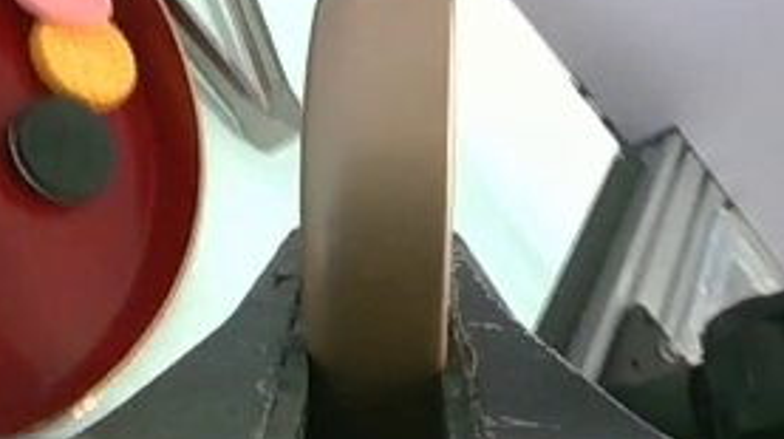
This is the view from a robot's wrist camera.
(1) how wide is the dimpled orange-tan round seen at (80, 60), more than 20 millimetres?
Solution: yes
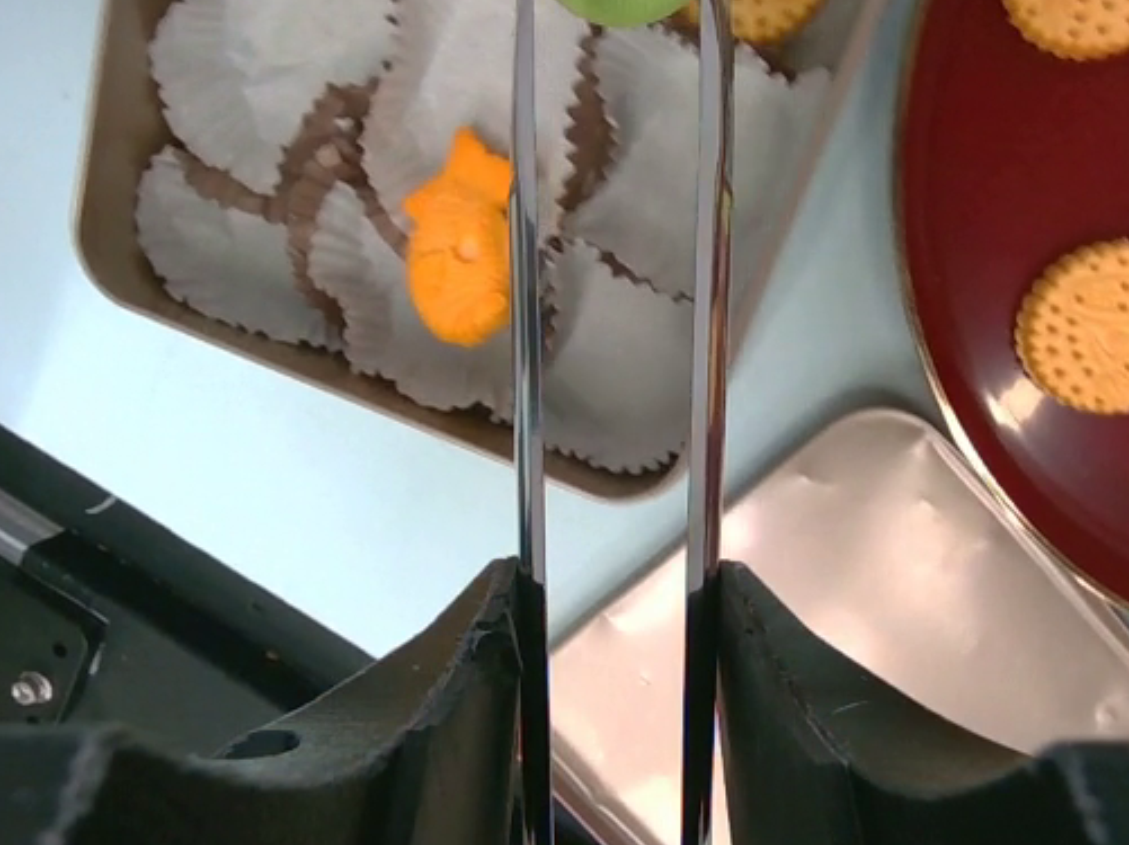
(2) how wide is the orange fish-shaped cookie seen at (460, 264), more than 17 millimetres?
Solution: yes
